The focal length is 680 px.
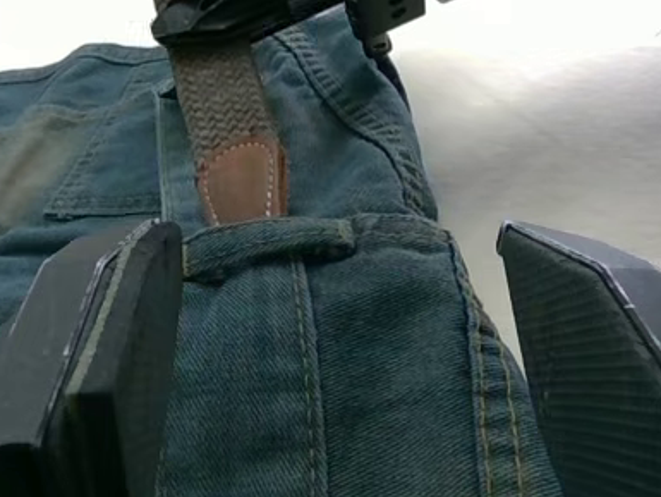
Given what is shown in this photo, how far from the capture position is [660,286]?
0.073 meters

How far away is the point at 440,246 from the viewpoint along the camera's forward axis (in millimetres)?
218

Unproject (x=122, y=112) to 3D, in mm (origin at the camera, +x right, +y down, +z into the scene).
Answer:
(-113, -74, 358)

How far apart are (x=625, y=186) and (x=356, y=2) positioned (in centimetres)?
12.8

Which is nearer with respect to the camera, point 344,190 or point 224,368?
point 224,368

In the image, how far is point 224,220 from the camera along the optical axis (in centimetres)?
22.7

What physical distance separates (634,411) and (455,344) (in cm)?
12.9

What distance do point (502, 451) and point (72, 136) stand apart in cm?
27.4

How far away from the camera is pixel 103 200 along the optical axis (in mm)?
300

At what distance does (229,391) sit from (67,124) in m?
0.233

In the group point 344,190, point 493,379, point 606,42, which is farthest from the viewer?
point 606,42

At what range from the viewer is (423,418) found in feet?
0.606

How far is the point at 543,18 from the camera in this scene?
378mm

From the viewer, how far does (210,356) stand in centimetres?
19.4

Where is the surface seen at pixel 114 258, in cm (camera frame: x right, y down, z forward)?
(-2.4, 0.1, 7.4)

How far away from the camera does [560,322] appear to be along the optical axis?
8.3 centimetres

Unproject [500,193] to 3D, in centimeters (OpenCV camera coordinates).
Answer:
(6.9, -2.3, 27.9)

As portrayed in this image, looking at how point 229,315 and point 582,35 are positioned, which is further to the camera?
point 582,35

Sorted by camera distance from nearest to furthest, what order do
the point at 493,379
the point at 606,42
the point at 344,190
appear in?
the point at 493,379
the point at 344,190
the point at 606,42

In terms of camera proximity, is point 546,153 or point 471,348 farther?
point 546,153

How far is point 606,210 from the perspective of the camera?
0.264m

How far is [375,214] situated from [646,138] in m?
0.138
